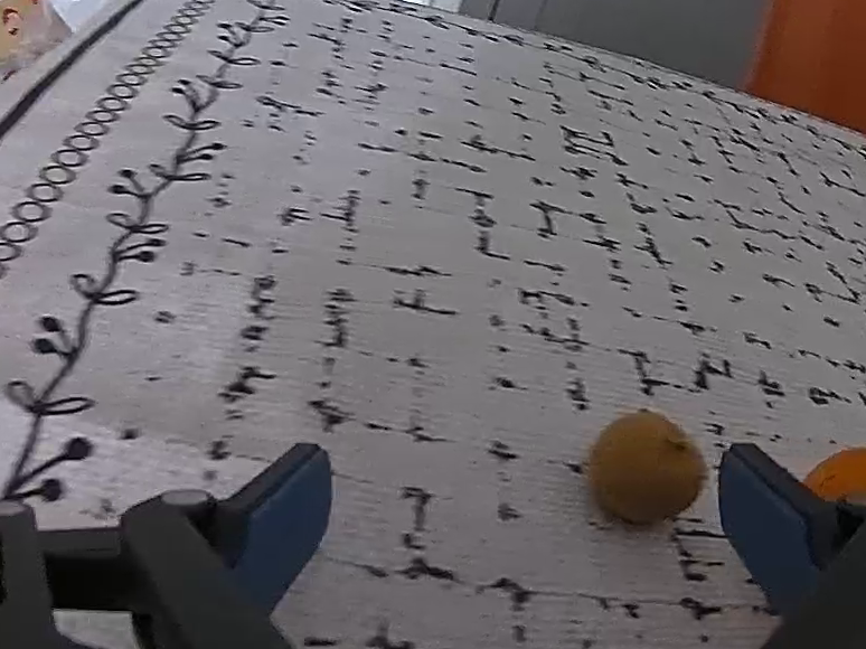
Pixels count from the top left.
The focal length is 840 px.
The width across the small brownish-yellow fruit located at (646,470) works out to 2.7 cm.
Relative to the camera, the small brownish-yellow fruit located at (646,470) sits at a depth of 18.6 cm.
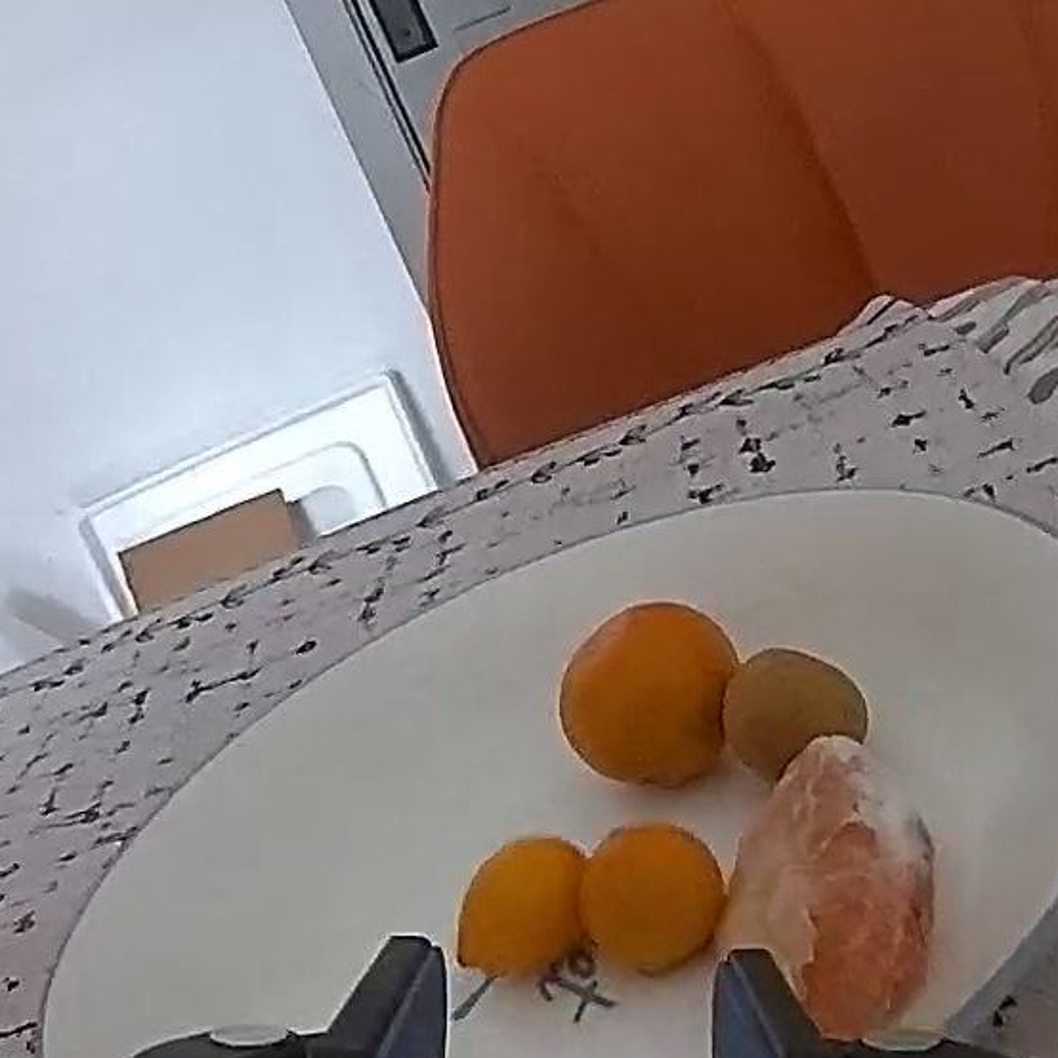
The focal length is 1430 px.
The width across the large orange located at (642,688) works out to 3.3 cm.
Relative to the camera, the white plate sits at a depth of 30.6 cm.
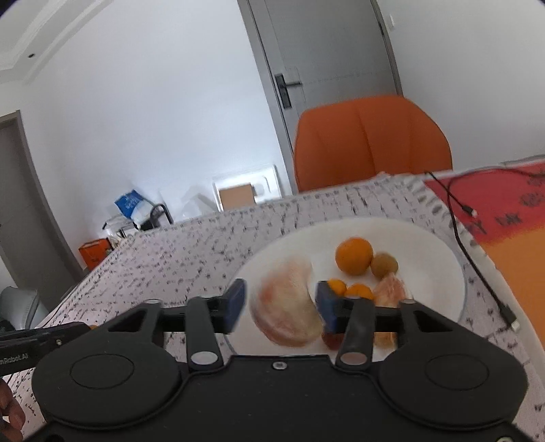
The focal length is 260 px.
Relative to the camera, the white plate sits at a depth of 19.2 cm.
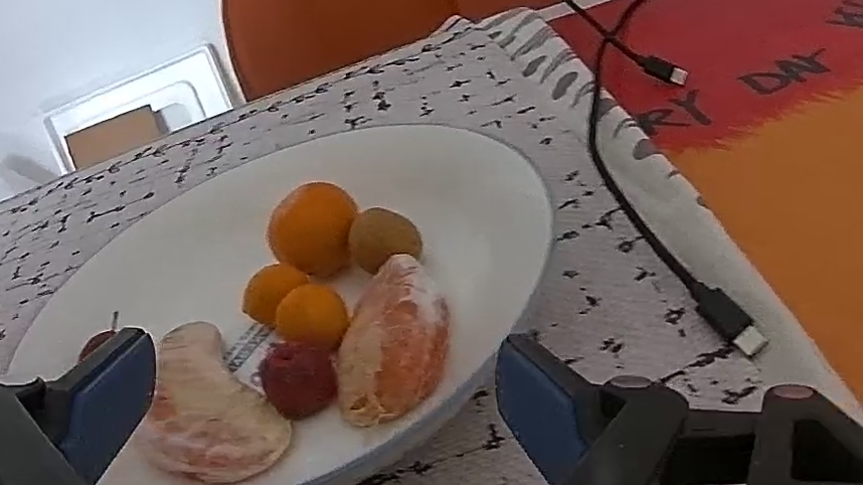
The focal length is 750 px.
Relative to the camera, the brown-green fruit located at (380,232) sits at a depth of 27.6 cm.
